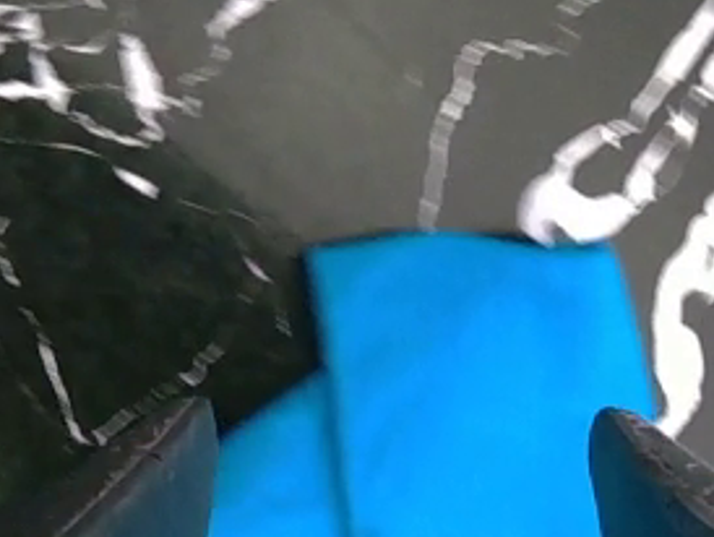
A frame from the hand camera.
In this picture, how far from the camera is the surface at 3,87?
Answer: 162 millimetres
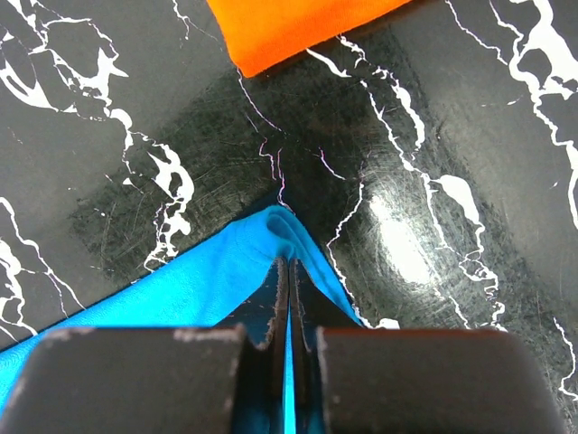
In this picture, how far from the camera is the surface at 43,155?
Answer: 164 millimetres
